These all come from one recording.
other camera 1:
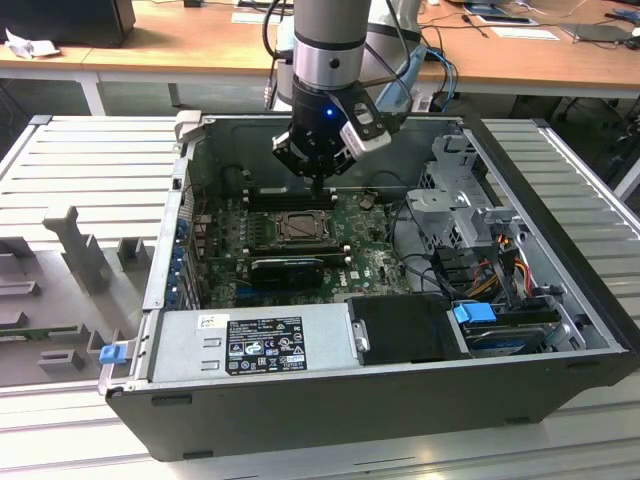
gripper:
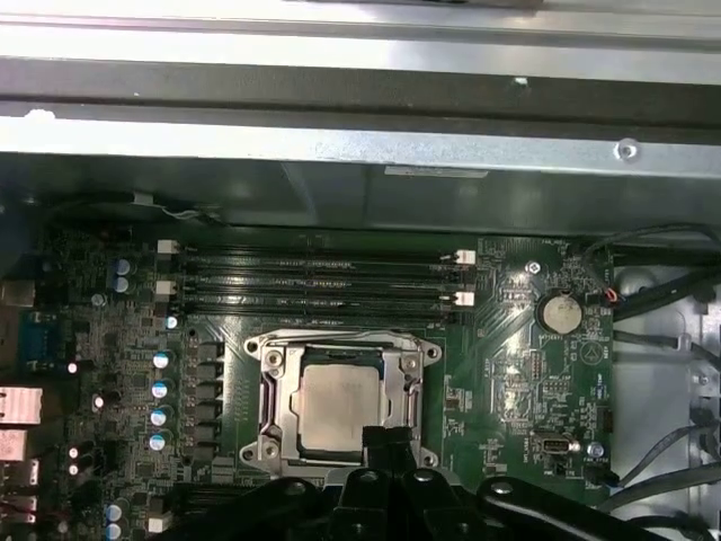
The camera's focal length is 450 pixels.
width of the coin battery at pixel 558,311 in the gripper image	23mm
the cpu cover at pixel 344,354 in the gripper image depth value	231mm
